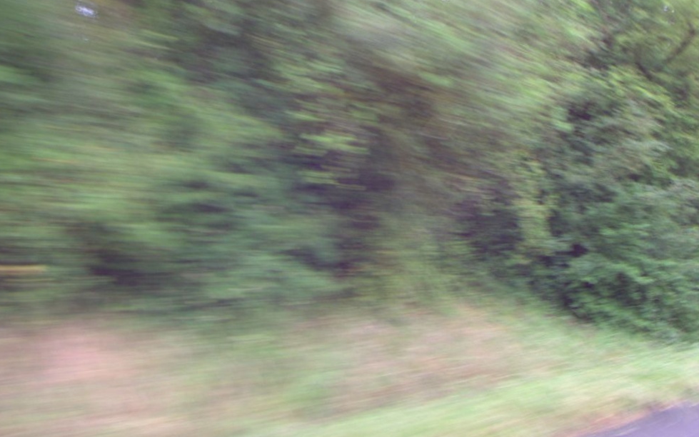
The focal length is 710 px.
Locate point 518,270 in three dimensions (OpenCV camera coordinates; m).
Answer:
(2.93, 0.90, 12.75)

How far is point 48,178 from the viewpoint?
5.48 metres

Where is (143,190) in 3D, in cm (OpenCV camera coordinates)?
(-180, -24, 608)

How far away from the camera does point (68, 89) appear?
6152 millimetres

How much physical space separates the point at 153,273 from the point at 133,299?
31 centimetres

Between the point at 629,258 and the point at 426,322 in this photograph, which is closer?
the point at 426,322

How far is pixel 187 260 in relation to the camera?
23.7 ft

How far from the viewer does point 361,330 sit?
7655 mm

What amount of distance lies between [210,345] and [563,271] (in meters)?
8.28

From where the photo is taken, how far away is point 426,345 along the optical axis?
8.06 metres

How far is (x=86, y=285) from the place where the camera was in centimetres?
626

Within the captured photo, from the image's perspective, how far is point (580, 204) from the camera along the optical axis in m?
12.3

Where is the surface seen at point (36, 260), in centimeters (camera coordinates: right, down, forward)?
(-259, 33, 565)

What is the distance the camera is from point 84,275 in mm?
6352

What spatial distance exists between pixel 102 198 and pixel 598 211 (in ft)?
31.5

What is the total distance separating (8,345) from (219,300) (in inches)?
75.9

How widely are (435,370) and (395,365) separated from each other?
2.02 ft

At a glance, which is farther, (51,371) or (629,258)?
(629,258)

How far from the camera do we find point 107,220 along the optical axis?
5437 mm

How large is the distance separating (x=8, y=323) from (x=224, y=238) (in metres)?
2.31

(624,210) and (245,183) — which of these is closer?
(245,183)

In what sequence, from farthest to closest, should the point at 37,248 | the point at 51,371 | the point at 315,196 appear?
the point at 315,196 → the point at 37,248 → the point at 51,371

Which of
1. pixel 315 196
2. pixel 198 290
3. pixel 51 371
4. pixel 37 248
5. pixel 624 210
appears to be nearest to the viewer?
pixel 51 371
